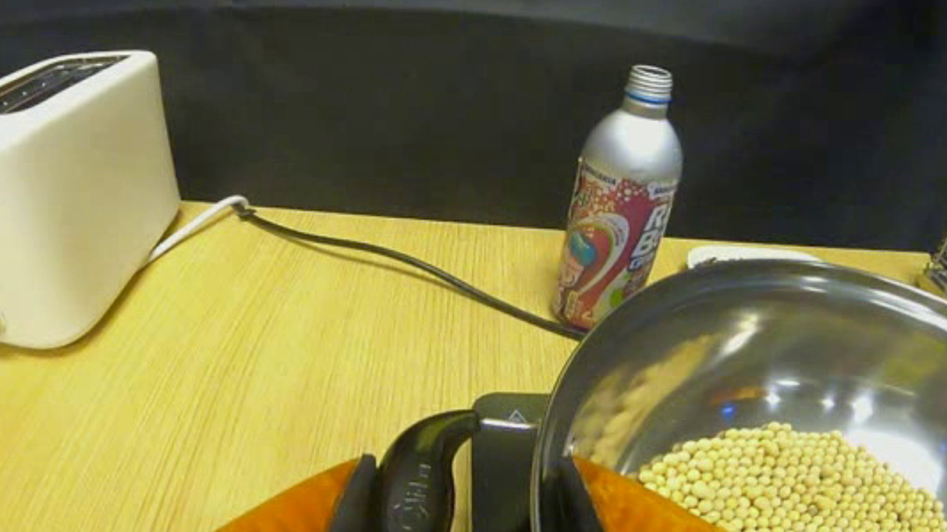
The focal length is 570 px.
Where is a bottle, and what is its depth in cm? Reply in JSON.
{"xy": [633, 160], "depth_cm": 28.4}
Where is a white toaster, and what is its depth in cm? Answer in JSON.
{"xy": [34, 164], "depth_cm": 22.4}
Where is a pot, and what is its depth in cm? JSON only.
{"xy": [814, 346], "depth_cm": 21.9}
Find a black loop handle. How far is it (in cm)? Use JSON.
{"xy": [412, 492], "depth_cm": 12.7}
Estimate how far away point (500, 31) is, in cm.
49.9
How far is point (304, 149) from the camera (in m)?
0.543
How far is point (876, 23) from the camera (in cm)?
47.3
